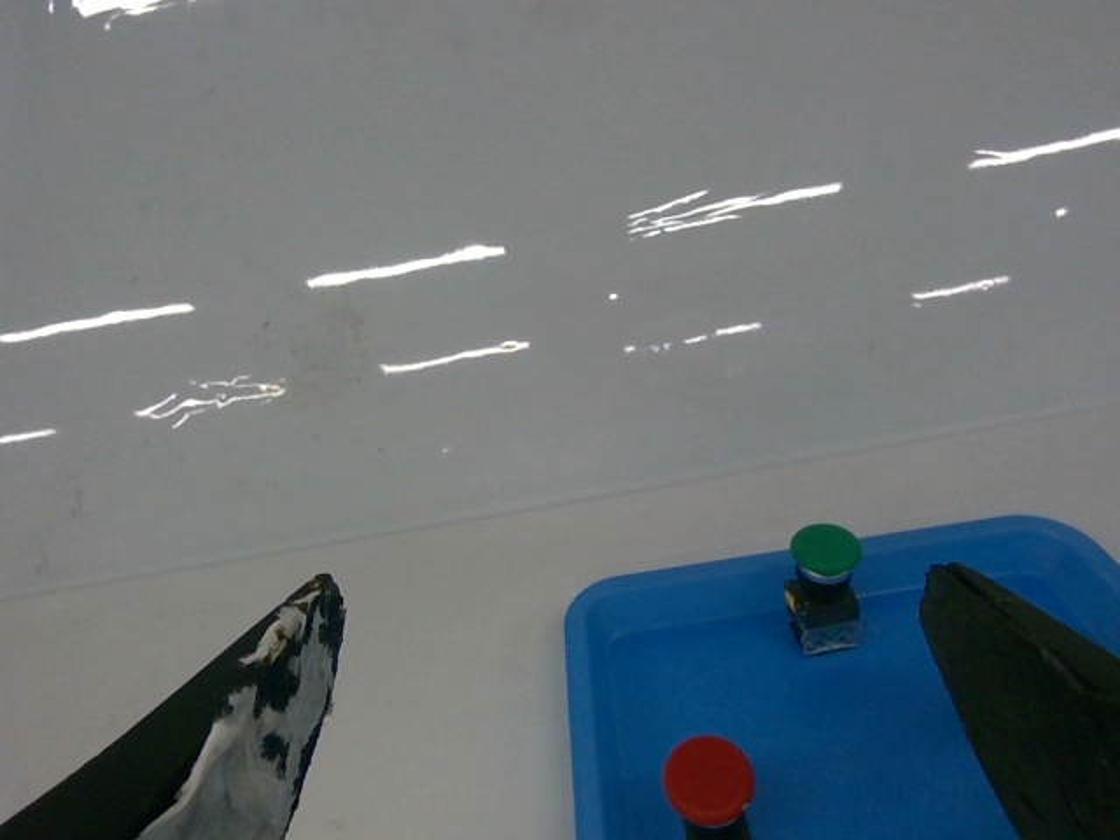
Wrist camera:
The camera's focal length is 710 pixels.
[request] Which border of the frame, right or left, lies nearest the green button seen at x=826, y=550?
[reply] Right.
[request] Turn the image a quarter turn counterclockwise. Which of the red button seen at x=709, y=774 or the green button seen at x=826, y=550 would then be further left?
[reply] The green button.
